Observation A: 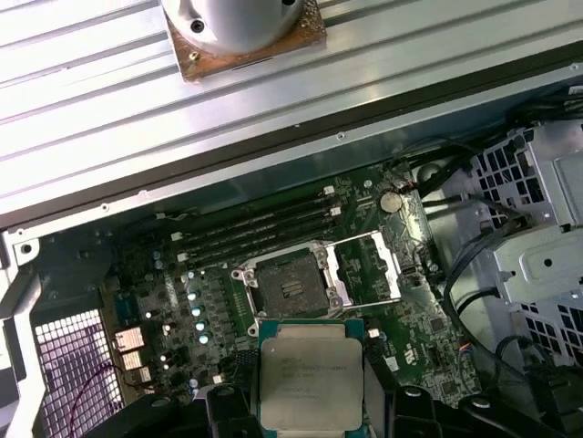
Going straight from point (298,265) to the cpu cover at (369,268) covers 67 mm.
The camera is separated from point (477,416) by 102 mm.
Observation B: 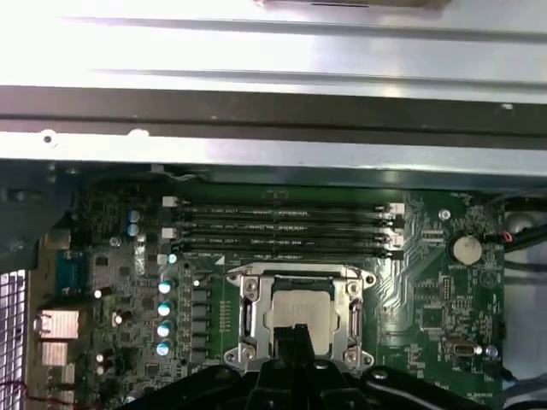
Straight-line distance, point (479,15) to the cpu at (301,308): 266 mm.
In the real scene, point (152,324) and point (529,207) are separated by 288 mm, point to point.
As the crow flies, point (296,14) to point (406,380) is 259 mm.
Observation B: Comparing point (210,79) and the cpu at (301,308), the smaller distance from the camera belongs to the cpu at (301,308).
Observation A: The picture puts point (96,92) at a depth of 387 mm.
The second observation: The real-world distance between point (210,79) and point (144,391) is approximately 232 mm.
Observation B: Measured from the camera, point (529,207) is 252 mm away.
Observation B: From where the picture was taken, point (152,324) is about 231 mm away.
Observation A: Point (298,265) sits 342 mm from the camera.
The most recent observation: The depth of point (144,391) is 229 mm.
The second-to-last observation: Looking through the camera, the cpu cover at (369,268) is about 343 mm away.
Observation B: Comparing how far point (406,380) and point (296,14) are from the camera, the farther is point (296,14).
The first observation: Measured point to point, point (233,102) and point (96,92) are 150 mm apart.
